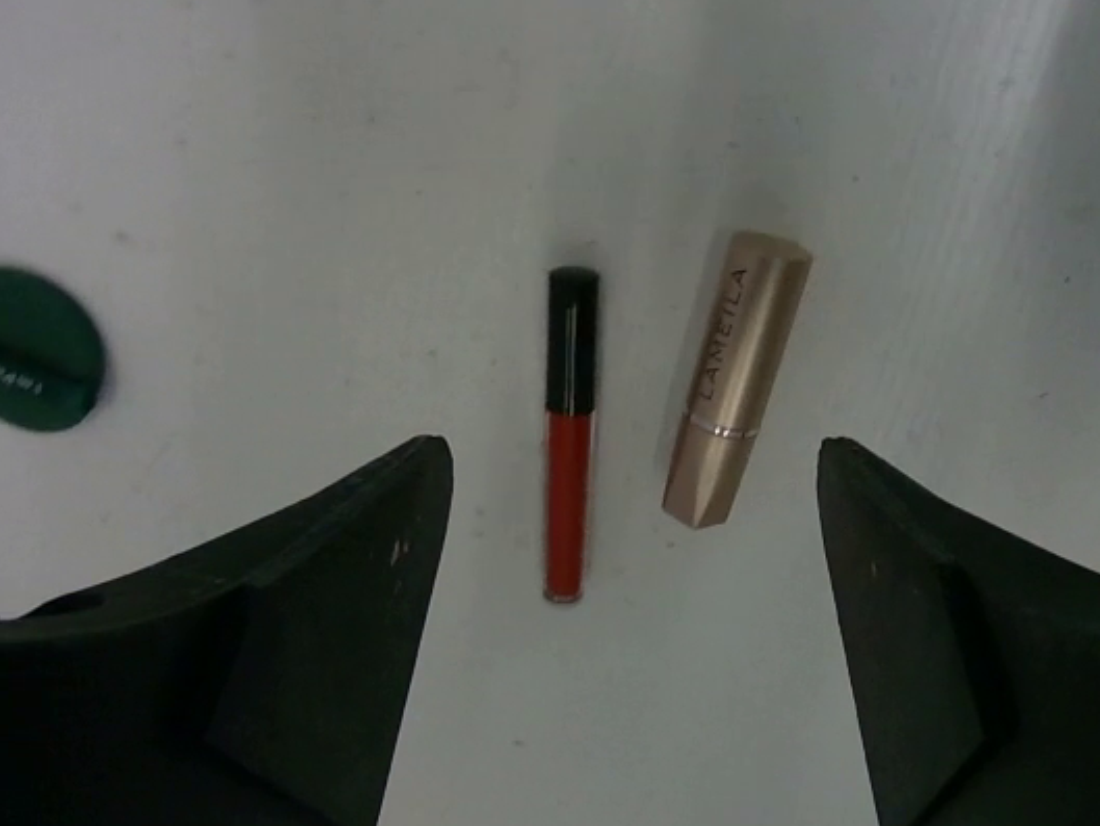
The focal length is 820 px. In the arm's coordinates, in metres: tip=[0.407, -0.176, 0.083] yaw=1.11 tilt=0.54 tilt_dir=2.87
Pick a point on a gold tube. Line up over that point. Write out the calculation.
Gold tube: at (737, 379)
Going straight down, the gripper lands at: (672, 331)
Error right in the picture ≈ 0.019 m
Error up in the picture ≈ -0.006 m
Picture right, in the arm's axes = (cos(yaw), sin(yaw)) = (cos(1.11), sin(1.11)) = (0.445, 0.896)
Picture up, in the arm's axes = (-sin(yaw), cos(yaw)) = (-0.896, 0.445)
Move = error right × picture right + error up × picture up = 0.019 × (0.445, 0.896) + (-0.006) × (-0.896, 0.445) = (0.014, 0.014) m
Target = tip + move = (0.407, -0.176) + (0.014, 0.014) = (0.421, -0.162) m
Distance to move = √(0.014² + 0.014²) = 0.01980 m
Lined up to begin with (within 0.02 m)? 0.01980 < 0.02, so yes
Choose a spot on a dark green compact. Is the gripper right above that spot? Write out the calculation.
Dark green compact: at (34, 348)
Going straight down, the gripper lands at: (672, 331)
Error right in the picture ≈ -0.183 m
Error up in the picture ≈ -0.007 m
Picture right, in the arm's axes = (cos(yaw), sin(yaw)) = (cos(1.11), sin(1.11)) = (0.445, 0.896)
Picture up, in the arm's axes = (-sin(yaw), cos(yaw)) = (-0.896, 0.445)
Move = error right × picture right + error up × picture up = -0.183 × (0.445, 0.896) + (-0.007) × (-0.896, 0.445) = (-0.075, -0.167) m
Target = tip + move = (0.407, -0.176) + (-0.075, -0.167) = (0.332, -0.343) m
Distance to move = √((-0.075)² + (-0.167)²) = 0.183 m
Lined up (within 0.02 m)? 0.183 ≥ 0.02, so no
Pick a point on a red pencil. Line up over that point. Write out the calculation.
Red pencil: at (568, 462)
Going straight down, the gripper lands at: (672, 331)
Error right in the picture ≈ -0.028 m
Error up in the picture ≈ -0.036 m
Picture right, in the arm's axes = (cos(yaw), sin(yaw)) = (cos(1.11), sin(1.11)) = (0.445, 0.896)
Picture up, in the arm's axes = (-sin(yaw), cos(yaw)) = (-0.896, 0.445)
Move = error right × picture right + error up × picture up = -0.028 × (0.445, 0.896) + (-0.036) × (-0.896, 0.445) = (0.020, -0.041) m
Target = tip + move = (0.407, -0.176) + (0.020, -0.041) = (0.427, -0.217) m
Distance to move = √(0.020² + (-0.041)²) = 0.046 m
Lined up to begin with (within 0.02 m)? 0.046 ≥ 0.02, so no
